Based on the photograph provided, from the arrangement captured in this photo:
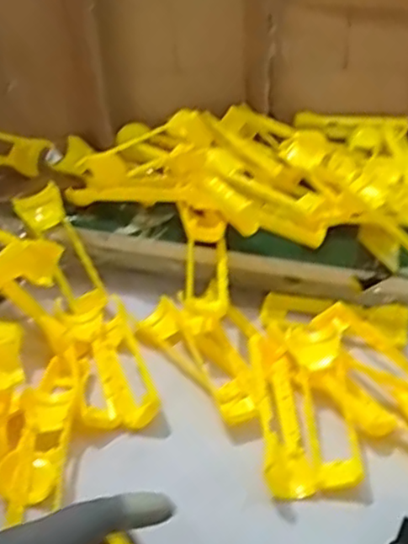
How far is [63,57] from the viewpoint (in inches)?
36.65

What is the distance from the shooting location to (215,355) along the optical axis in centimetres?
69.7

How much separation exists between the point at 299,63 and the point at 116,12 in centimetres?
27.8

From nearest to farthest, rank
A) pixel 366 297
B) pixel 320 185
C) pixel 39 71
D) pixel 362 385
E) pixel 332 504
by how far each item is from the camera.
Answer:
pixel 332 504, pixel 362 385, pixel 366 297, pixel 320 185, pixel 39 71

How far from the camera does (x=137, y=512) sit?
37.2 cm

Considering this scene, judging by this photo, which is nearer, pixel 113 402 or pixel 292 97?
pixel 113 402

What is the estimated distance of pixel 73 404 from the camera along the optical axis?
24.60 inches

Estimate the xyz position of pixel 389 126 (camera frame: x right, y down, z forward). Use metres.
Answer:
(0.265, -0.207, 0.923)

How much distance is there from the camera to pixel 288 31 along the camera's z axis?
37.63 inches

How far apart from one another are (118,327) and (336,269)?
0.253 m

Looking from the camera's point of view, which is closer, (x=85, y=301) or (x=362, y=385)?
(x=362, y=385)

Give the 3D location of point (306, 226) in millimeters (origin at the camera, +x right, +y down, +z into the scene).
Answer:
(120, -52, 758)

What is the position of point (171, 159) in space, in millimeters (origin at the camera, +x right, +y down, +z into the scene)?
(-39, -134, 783)

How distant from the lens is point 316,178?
80.9 cm

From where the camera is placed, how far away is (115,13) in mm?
897

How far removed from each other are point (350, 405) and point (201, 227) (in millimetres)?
254

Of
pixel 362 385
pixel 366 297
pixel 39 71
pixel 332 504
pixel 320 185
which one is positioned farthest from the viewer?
pixel 39 71

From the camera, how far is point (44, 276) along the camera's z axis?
76.4cm

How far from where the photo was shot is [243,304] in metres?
0.816

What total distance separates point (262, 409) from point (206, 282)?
0.227m

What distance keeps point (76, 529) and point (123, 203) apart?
525mm

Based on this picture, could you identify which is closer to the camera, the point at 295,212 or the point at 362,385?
the point at 362,385

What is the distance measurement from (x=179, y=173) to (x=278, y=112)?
0.972 feet
